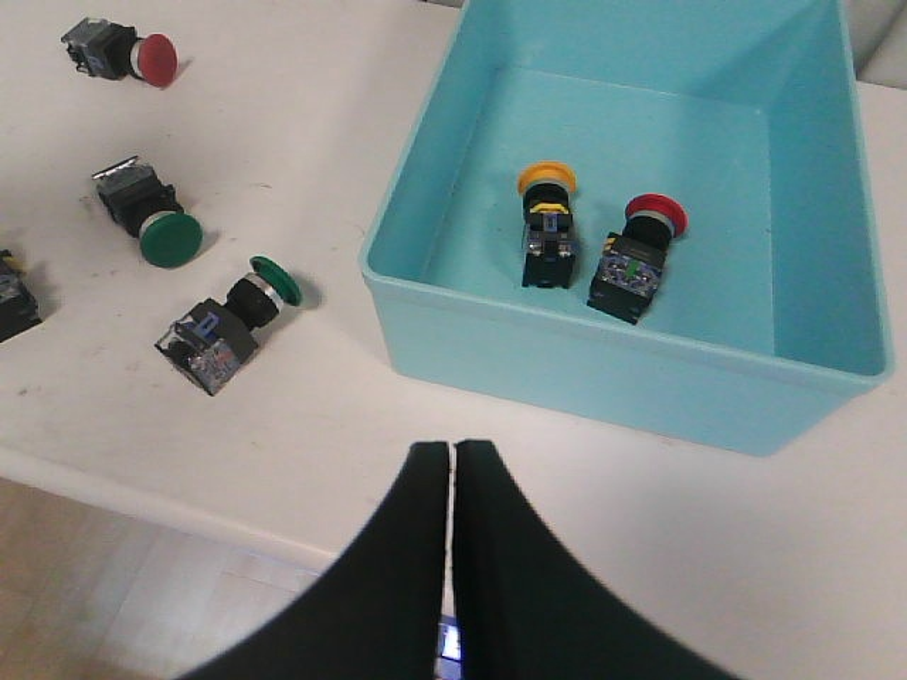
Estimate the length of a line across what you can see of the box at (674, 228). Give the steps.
Actual size ≈ 24.2 cm
Opposite edges: (373, 228), (873, 228)
Apparent size = 873 - 373 = 500 px
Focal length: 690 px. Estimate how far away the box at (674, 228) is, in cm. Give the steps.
Depth = focal length * actual size / apparent size = 690 * 24.2 / 500 = 33.4 cm
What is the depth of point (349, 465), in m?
0.368
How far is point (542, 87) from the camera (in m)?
0.539
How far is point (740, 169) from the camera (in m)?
0.496
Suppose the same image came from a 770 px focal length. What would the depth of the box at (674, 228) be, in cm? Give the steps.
Depth = focal length * actual size / apparent size = 770 * 24.2 / 500 = 37.3 cm
